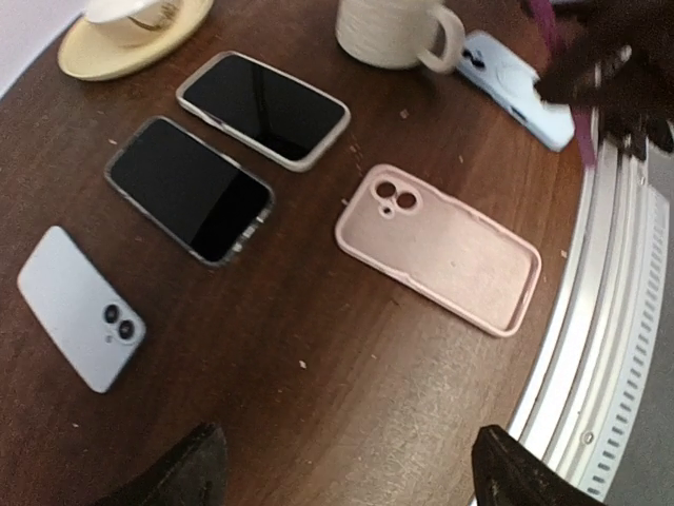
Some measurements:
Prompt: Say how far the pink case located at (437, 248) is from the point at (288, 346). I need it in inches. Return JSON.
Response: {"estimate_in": 5.0}

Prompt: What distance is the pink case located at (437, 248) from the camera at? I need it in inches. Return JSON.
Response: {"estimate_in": 10.1}

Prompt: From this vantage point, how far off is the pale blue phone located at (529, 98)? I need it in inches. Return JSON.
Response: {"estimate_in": 11.7}

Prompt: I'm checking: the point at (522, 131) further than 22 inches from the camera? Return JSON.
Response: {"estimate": false}

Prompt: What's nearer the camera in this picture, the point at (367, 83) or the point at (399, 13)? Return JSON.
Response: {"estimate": "point at (399, 13)"}

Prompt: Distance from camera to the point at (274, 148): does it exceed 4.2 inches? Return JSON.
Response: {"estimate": true}

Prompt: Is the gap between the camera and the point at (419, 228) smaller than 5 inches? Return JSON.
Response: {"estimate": false}

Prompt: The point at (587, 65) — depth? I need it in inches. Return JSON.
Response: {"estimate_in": 3.6}

